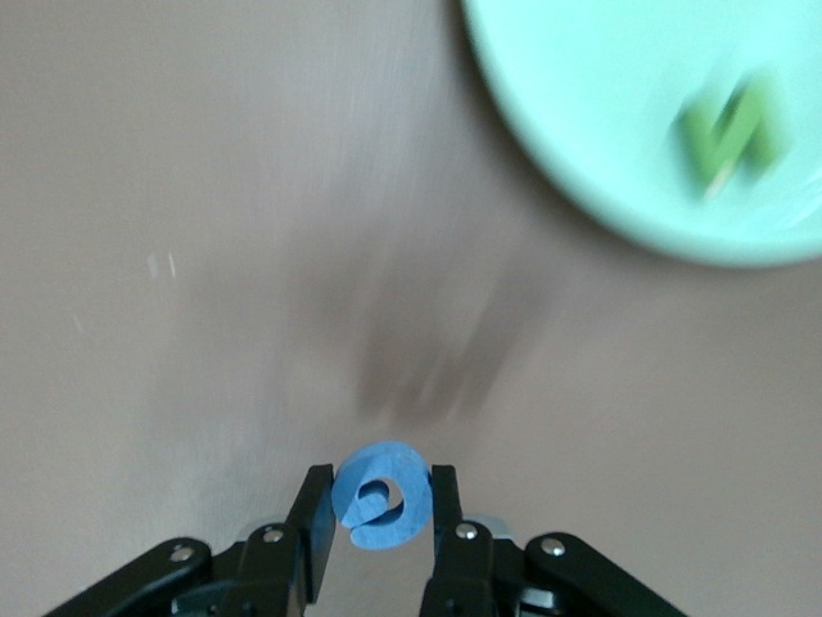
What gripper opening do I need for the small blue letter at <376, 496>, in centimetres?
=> 3.1 centimetres
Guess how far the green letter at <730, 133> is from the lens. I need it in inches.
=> 6.7 inches
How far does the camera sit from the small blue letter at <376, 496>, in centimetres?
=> 14.9 centimetres
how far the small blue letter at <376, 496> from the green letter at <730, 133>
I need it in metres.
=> 0.170 metres
